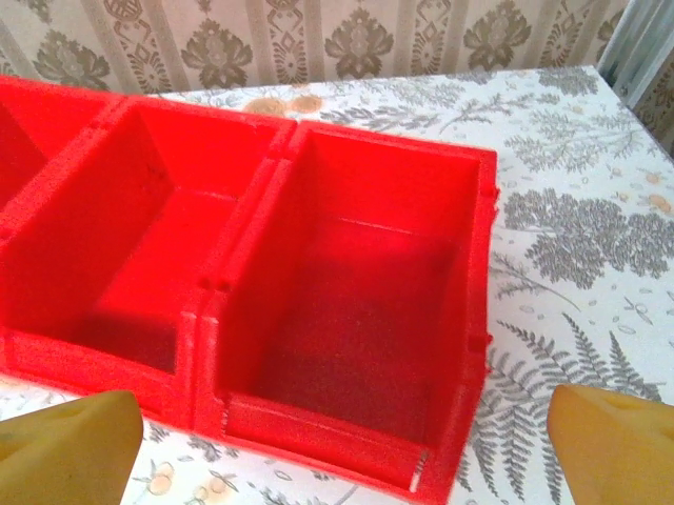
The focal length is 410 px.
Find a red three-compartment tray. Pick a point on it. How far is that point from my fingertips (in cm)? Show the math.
Where the fingertips would meet: at (345, 408), depth: about 9.3 cm
Red three-compartment tray: at (270, 276), depth: about 22.8 cm
Ahead = object depth - fingertip depth = 22.8 - 9.3 = 13.5 cm
Right of the fingertips: about -4.0 cm
Down from the fingertips: about -2.2 cm
Total distance = sqrt(ahead^2 + right^2 + down^2) = sqrt(13.5^2 + (-4.0)^2 + (-2.2)^2) = 14.3 cm
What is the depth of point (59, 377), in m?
0.209
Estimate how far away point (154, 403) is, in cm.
19.6
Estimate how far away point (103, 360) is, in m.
0.201
